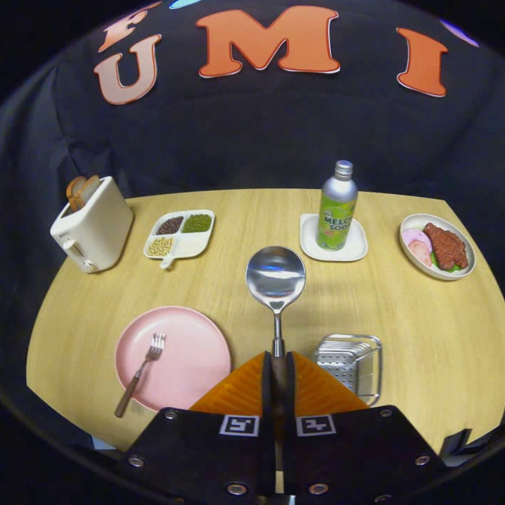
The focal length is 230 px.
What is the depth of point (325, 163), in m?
0.601
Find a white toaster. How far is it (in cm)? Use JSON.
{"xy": [94, 226], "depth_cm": 36.3}
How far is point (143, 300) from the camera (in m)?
0.391
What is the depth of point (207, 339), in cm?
33.1
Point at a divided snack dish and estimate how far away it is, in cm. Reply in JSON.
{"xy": [182, 233], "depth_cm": 49.2}
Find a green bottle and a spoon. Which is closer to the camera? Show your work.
Green bottle: pixel (337, 207), depth ≈ 34.9 cm
Spoon: pixel (275, 279), depth ≈ 15.5 cm
Comparison: 15.5 < 34.9
Closer: spoon
